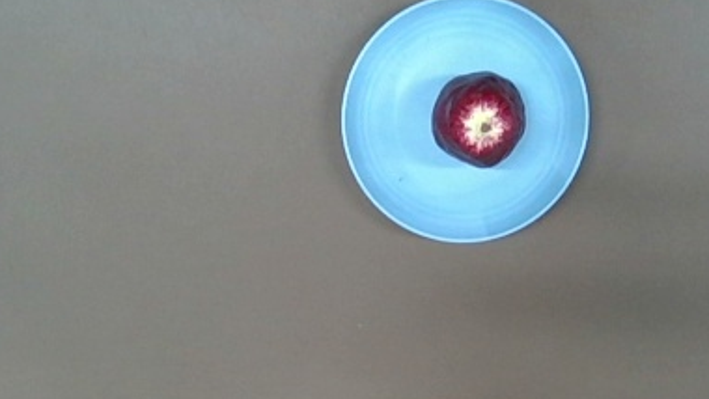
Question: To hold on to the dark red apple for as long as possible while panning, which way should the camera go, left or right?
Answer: Right

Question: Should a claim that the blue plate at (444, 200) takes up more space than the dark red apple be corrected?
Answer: No

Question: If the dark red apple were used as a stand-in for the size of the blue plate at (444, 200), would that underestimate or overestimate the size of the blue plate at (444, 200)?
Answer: Underestimate

